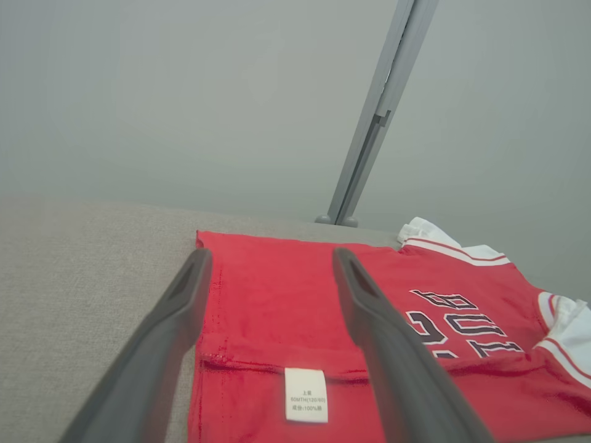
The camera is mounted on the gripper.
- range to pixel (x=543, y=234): 88.7 cm
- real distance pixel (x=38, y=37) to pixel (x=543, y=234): 125.3 cm
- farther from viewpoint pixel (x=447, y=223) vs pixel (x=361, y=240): Pixel (x=447, y=223)
